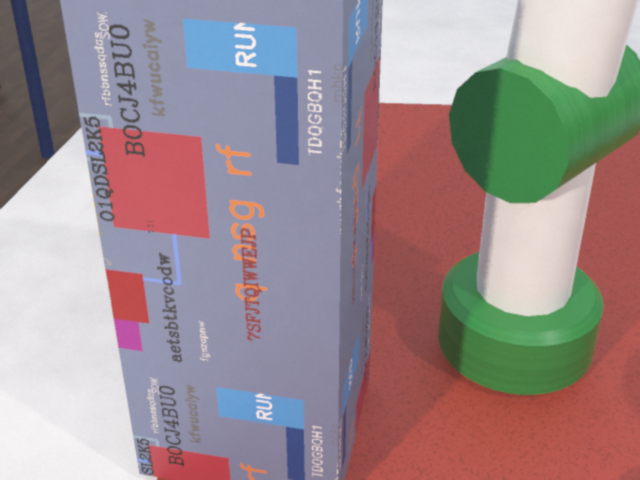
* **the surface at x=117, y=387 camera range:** 16.0 in
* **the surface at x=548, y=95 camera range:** 12.5 in
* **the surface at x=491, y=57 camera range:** 27.3 in
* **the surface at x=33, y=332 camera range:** 17.2 in
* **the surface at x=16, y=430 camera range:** 15.2 in
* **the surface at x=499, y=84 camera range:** 13.0 in
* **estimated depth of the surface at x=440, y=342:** 16.3 in
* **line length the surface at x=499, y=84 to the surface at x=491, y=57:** 14.9 in
